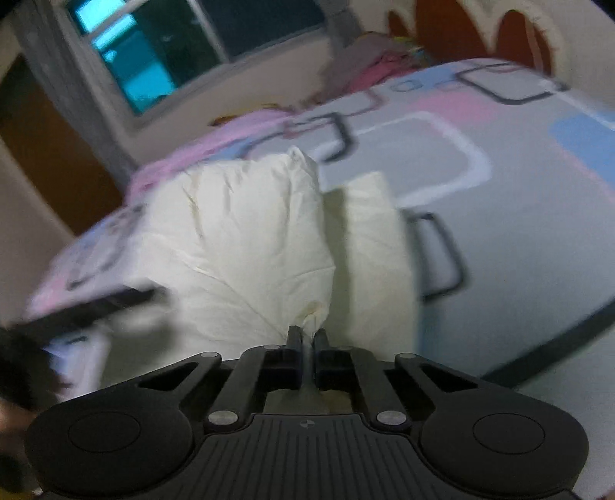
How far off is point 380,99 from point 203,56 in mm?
1638

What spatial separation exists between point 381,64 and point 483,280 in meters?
1.34

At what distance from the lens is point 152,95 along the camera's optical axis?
1582mm

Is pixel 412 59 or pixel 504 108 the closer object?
pixel 504 108

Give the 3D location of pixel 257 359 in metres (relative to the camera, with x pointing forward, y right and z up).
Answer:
(0.086, -0.016, -0.030)

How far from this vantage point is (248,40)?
1459 millimetres

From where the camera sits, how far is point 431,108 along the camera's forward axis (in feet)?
1.51

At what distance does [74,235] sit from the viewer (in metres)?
2.05

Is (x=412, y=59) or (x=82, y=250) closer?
(x=82, y=250)

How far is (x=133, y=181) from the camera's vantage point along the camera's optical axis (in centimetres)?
124.0

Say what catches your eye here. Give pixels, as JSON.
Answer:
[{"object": "cream garment", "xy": [245, 238]}]

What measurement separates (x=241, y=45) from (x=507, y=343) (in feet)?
6.89

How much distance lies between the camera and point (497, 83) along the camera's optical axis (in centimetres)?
44.8

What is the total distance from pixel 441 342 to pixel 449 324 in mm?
17

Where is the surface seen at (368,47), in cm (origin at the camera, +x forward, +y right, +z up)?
(119.5, 32.1, 116.8)

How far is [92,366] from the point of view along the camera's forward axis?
310 millimetres

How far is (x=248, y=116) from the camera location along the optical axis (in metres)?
0.95

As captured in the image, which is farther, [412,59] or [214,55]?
[214,55]
